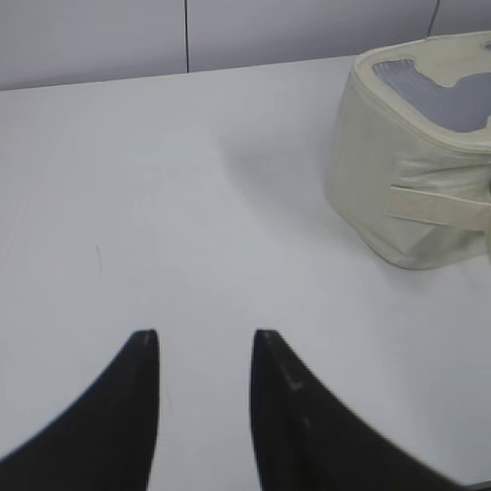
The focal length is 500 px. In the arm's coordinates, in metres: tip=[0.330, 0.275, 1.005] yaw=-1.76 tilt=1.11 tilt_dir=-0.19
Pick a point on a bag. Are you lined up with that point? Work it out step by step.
Bag: pixel (423, 178)
Going straight down, the gripper lands: below the picture
Offset right in the picture ≈ 0.175 m
Offset up in the picture ≈ 0.237 m
Picture right, in the arm's axes = (cos(yaw), sin(yaw)) = (cos(-1.76), sin(-1.76)) = (-0.188, -0.982)
Picture up, in the arm's axes = (-sin(yaw), cos(yaw)) = (0.982, -0.188)
Move = offset right * picture right + offset up * picture up = 0.175 * (-0.188, -0.982) + 0.237 * (0.982, -0.188) = (0.200, -0.216) m
Goal = tip + move = (0.330, 0.275) + (0.200, -0.216) = (0.530, 0.059) m
Length of the move = sqrt(0.200^2 + (-0.216)^2) = 0.294 m
Lined up (within 0.02 m)? 0.294 >= 0.02, so no
